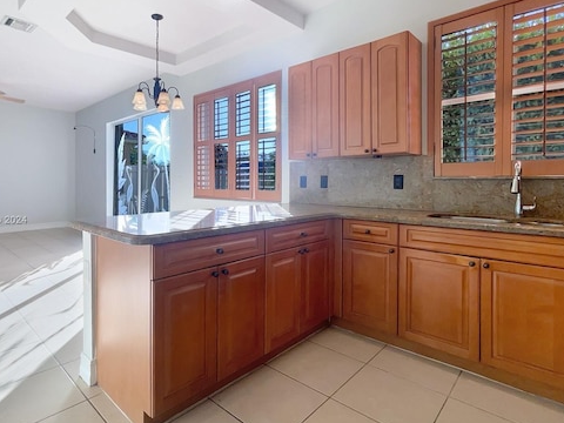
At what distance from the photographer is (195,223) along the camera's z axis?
1.75 metres

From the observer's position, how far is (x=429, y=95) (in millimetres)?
2672

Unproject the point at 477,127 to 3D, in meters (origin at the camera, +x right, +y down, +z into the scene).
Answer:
(1.35, -0.58, 2.49)

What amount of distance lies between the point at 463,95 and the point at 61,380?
10.6 ft

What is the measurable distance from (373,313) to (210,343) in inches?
50.2

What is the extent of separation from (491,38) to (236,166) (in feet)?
8.80

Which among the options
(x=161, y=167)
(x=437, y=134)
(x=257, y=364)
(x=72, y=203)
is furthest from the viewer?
(x=72, y=203)

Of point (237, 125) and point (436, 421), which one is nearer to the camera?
point (436, 421)

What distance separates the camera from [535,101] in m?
2.27

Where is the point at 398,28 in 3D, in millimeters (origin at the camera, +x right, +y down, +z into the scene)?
(939, -1490, 2881)

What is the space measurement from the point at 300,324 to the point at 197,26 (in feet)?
10.5

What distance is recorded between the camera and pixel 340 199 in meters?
3.20

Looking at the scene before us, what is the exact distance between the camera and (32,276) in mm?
3746

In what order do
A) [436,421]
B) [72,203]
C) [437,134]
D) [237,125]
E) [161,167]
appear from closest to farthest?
[436,421], [437,134], [237,125], [161,167], [72,203]

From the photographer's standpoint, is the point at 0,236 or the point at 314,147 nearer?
the point at 314,147

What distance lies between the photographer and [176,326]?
148cm

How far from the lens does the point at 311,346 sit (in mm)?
2384

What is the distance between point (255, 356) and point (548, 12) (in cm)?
277

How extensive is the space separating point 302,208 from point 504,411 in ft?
5.93

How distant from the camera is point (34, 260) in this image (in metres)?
4.51

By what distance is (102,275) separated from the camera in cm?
171

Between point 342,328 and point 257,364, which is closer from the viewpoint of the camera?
point 257,364

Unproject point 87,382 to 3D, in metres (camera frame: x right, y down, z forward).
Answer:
(-1.12, 0.98, 1.79)
